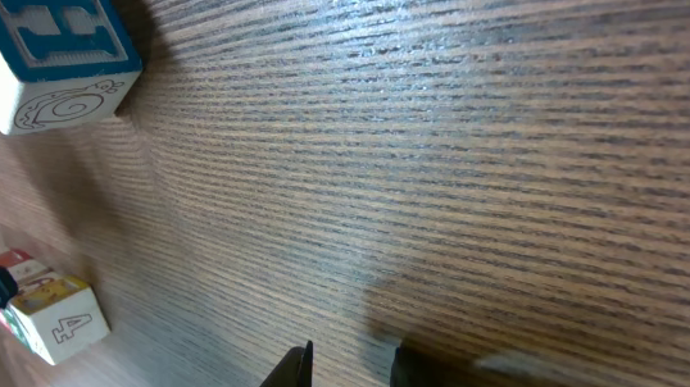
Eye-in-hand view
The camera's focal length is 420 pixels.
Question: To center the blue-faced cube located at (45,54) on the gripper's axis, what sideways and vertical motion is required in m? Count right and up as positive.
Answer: [-0.071, 0.065]

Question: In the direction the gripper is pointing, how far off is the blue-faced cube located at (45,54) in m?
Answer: 0.029

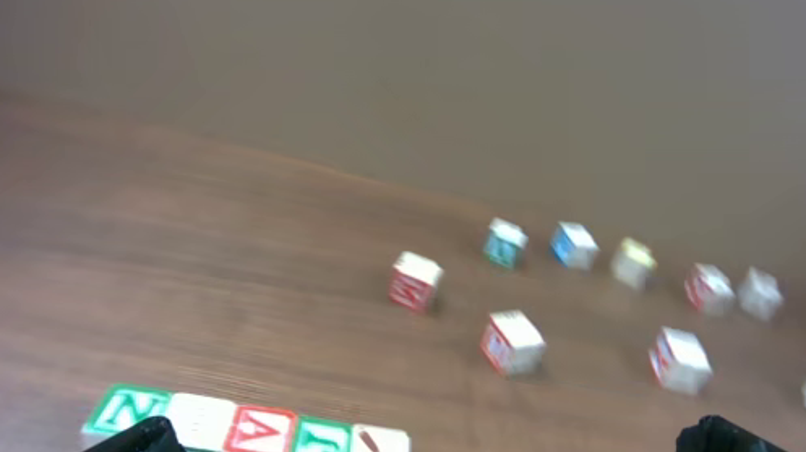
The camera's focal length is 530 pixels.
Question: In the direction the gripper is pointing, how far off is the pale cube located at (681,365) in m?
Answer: 0.264

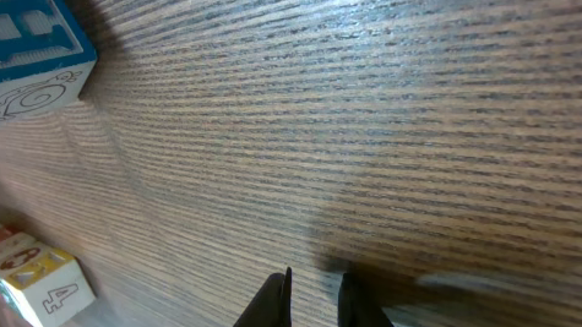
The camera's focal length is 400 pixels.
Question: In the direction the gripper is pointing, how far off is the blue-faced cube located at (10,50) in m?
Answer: 0.032

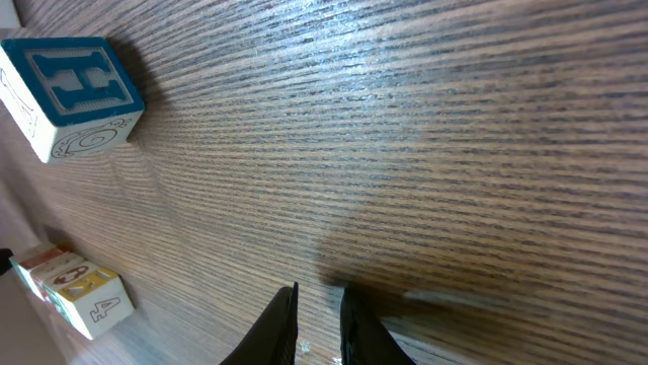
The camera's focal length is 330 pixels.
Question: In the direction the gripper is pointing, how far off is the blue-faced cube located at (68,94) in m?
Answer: 0.032

